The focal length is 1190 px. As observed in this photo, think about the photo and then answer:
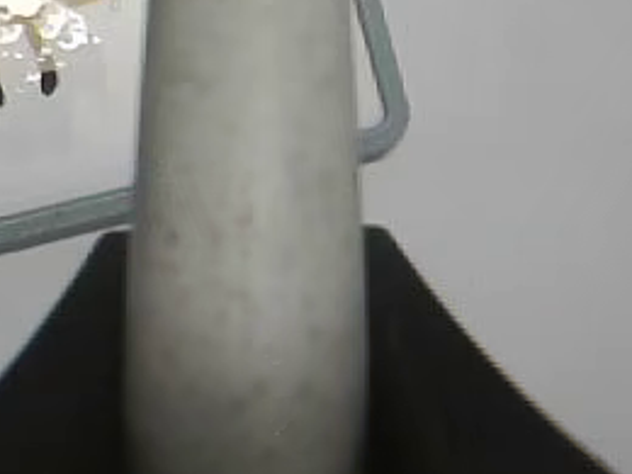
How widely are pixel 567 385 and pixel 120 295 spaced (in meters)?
0.30

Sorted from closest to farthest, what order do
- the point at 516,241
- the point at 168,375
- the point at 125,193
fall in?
the point at 168,375 → the point at 125,193 → the point at 516,241

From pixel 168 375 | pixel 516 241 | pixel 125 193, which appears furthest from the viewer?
pixel 516 241

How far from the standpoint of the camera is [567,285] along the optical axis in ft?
1.26

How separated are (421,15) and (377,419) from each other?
29.7 centimetres

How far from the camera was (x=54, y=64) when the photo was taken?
0.35 meters

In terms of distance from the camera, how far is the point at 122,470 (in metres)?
0.09

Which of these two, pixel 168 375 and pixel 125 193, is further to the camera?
pixel 125 193

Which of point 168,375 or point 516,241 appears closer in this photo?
point 168,375

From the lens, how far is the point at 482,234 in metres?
0.38

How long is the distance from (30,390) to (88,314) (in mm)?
12

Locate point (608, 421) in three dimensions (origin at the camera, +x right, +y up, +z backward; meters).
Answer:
(0.090, -0.056, -0.386)

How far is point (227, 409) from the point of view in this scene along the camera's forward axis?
8.5 cm

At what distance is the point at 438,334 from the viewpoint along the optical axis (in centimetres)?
9.8

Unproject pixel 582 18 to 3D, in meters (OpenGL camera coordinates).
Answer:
(0.086, 0.071, -0.386)

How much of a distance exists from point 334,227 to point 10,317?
27.4 centimetres

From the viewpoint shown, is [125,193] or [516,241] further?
[516,241]

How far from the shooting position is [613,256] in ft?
1.27

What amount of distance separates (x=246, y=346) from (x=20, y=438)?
0.054 ft

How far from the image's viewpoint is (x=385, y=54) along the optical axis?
36.6 cm

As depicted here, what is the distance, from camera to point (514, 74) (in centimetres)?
38.1

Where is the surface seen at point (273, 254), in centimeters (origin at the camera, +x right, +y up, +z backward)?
(-0.3, -0.1, -8.9)

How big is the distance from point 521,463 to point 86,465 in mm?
28
